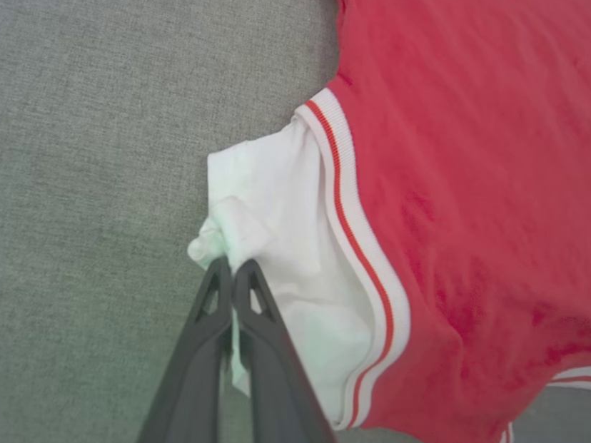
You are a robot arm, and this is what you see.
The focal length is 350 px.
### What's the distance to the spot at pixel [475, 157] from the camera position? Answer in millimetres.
191

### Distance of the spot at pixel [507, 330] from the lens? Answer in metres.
0.164

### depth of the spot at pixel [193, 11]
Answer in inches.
6.1

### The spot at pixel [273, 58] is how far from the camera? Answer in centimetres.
16.3

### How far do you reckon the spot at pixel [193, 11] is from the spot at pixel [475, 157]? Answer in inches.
6.1

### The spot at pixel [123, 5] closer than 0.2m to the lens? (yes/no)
yes

